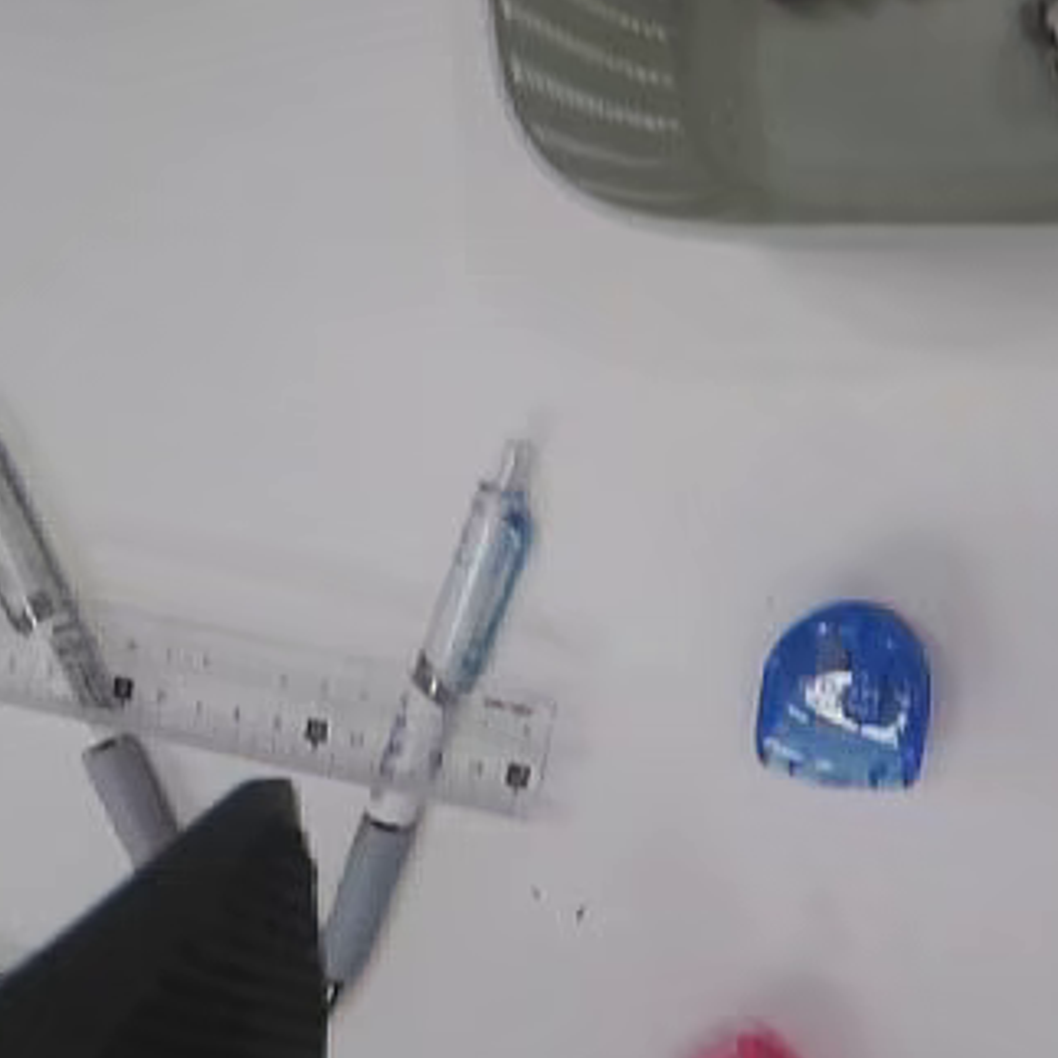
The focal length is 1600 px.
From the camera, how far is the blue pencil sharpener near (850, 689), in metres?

0.343 metres

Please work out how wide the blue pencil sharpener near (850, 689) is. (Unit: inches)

1.4 inches

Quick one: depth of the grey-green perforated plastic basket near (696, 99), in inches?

14.3 inches

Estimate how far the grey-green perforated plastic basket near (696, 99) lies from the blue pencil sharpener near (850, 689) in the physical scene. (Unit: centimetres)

13.7 centimetres

